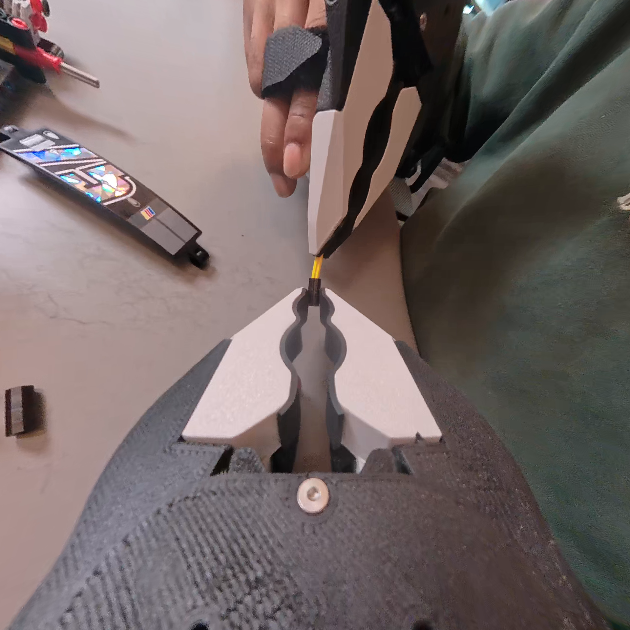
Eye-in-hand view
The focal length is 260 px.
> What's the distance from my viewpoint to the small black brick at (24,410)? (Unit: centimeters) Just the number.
9.3
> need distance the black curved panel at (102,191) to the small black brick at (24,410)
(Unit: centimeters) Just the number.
9.8
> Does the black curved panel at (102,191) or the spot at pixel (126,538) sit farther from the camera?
black curved panel at (102,191)
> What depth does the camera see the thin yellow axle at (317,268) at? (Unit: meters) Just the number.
0.151
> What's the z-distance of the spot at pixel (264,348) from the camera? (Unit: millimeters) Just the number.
92
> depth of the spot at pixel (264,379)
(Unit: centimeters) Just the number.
8.0
